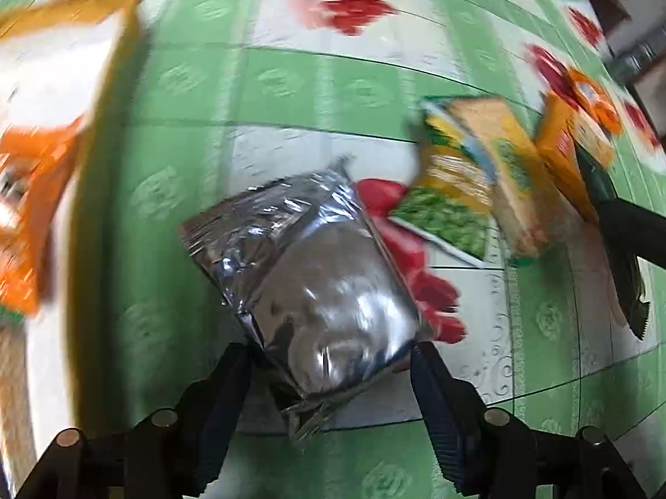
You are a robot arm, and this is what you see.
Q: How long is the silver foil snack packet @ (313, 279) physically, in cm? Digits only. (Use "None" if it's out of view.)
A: 7.5
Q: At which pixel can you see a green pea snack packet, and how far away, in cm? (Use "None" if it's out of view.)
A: (455, 194), 16.0 cm
